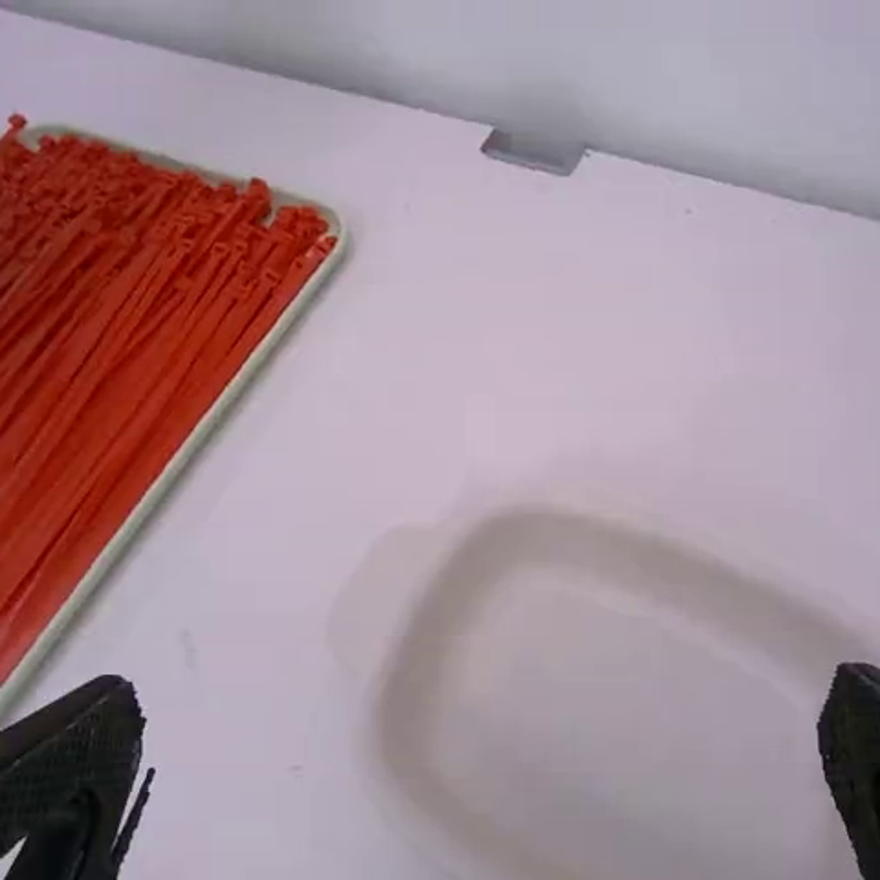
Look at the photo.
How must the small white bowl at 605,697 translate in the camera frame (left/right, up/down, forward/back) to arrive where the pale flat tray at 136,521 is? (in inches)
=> 8.3 inches left, then 2.6 inches up, then 1.7 inches forward
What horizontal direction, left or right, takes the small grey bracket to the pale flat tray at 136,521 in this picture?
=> left
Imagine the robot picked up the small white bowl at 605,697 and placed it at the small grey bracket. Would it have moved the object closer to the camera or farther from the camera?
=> farther
